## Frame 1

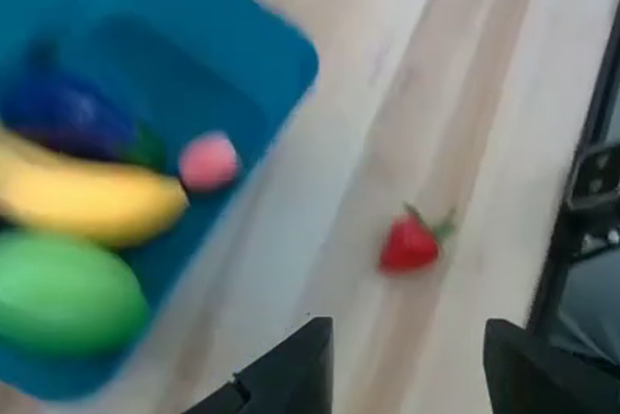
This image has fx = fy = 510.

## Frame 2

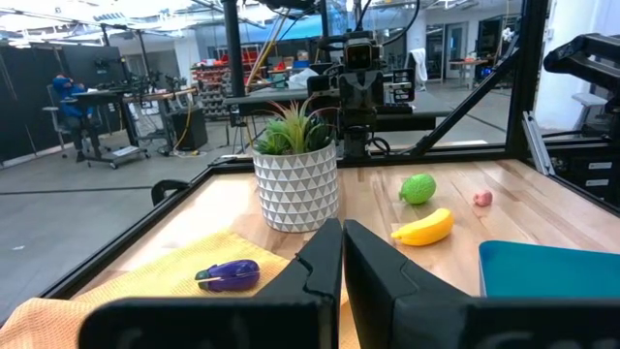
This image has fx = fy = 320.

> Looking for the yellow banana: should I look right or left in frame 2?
right
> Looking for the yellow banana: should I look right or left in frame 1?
left
